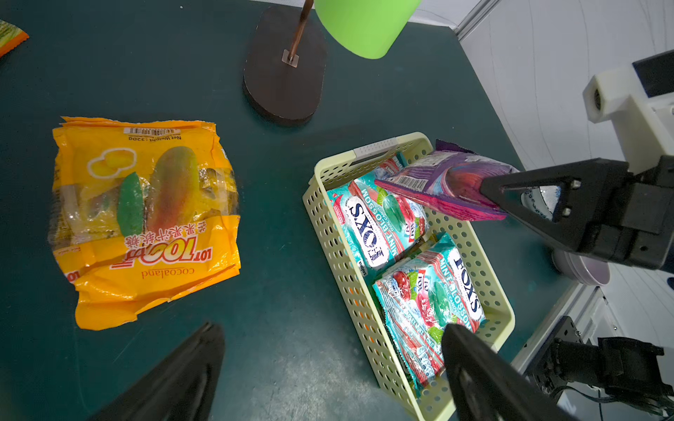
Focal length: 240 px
* **the basket located at (329, 234)-to-spot at (471, 110) depth gap:** 0.31 m.
* **distance the spot at (192, 204) to the basket located at (329, 234):** 0.15 m.
* **the spot at (267, 180) or the purple candy bag located at (441, 178) farther away:** The spot at (267, 180).
* **depth at the spot at (317, 295):** 0.31 m.
* **greater camera distance (the spot at (92, 73), the spot at (83, 361)):** The spot at (92, 73).
* **distance from camera to the spot at (127, 295):** 0.21 m.
* **sensor-to-spot at (192, 204) distance:** 0.23 m.
* **d(the purple candy bag located at (441, 178), the spot at (127, 295)):** 0.31 m.
